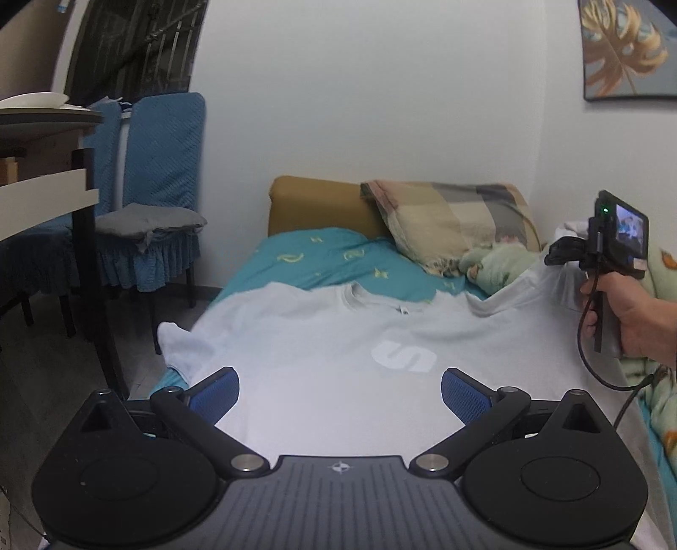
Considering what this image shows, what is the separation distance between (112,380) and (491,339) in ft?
3.087

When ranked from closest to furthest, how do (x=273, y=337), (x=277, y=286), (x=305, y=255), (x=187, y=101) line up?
(x=273, y=337), (x=277, y=286), (x=305, y=255), (x=187, y=101)

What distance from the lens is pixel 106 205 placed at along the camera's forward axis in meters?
1.041

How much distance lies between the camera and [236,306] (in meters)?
0.479

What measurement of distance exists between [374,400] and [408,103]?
114.2 cm

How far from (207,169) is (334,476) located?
4.303 feet

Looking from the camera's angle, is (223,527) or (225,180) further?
(225,180)

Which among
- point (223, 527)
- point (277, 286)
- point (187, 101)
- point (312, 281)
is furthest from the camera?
point (187, 101)

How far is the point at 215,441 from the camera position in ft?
0.219

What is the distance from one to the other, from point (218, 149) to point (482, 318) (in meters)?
1.115

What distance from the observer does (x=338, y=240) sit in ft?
3.182

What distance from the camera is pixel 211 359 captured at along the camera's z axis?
0.359 metres

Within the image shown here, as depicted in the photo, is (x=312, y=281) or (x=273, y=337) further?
(x=312, y=281)

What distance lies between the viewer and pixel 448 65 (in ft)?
3.209

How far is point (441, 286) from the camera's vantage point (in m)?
0.755

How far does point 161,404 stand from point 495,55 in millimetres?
1559

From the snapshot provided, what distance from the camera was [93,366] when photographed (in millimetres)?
815

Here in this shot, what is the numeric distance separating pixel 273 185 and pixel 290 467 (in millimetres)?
1134

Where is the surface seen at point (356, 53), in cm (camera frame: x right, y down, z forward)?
(5.7, -93.8, 96.0)

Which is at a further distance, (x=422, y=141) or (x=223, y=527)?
(x=422, y=141)

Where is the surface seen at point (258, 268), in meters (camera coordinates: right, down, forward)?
(-0.184, -0.060, 0.688)

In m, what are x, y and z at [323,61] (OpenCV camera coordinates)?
(-0.068, -0.898, 0.970)

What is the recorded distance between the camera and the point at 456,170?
3.796 feet
